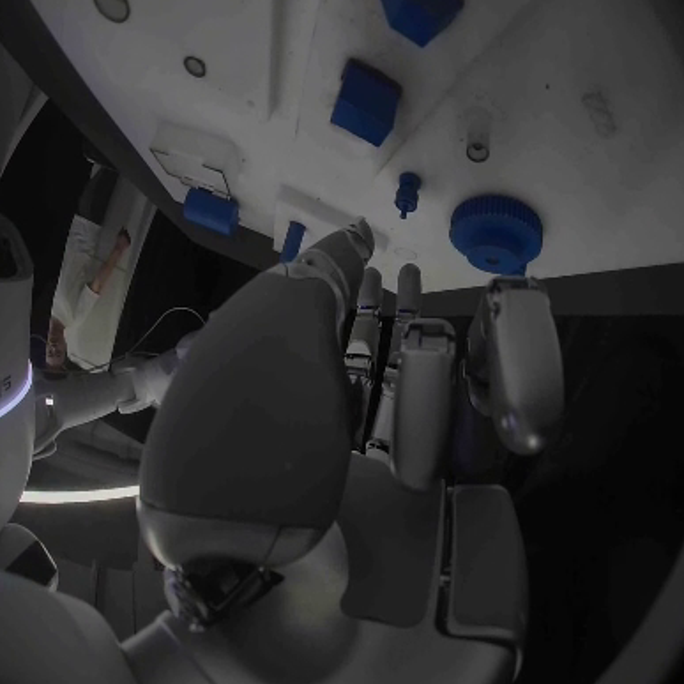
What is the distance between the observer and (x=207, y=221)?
0.231m

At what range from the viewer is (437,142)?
0.314 feet

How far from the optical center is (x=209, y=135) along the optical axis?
0.430ft

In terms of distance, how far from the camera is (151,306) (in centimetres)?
139.4

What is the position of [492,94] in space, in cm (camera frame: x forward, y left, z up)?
(6.2, -6.0, 7.2)

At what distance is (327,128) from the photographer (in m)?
0.099

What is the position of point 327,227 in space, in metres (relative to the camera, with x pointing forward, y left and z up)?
(0.201, 0.012, 0.081)

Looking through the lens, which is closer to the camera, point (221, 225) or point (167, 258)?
point (221, 225)

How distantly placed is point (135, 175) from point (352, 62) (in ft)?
1.278

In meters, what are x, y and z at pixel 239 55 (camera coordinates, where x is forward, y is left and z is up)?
(0.065, 0.041, 0.096)

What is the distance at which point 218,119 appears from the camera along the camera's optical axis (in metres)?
0.116

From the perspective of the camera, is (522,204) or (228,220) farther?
(228,220)

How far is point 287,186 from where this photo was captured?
182 millimetres

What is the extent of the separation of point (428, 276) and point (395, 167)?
16.5cm

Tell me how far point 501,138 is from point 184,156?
19.9 centimetres

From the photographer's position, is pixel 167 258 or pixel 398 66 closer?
pixel 398 66

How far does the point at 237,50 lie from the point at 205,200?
0.192 m

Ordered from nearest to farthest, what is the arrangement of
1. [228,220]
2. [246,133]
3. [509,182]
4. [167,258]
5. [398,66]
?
[398,66], [509,182], [246,133], [228,220], [167,258]

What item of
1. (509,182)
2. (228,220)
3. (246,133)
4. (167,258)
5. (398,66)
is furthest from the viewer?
(167,258)

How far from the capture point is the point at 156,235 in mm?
1442

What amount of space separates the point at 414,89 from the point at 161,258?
6.469 feet

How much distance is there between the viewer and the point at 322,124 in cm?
9.7

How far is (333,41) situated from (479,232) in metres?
0.117
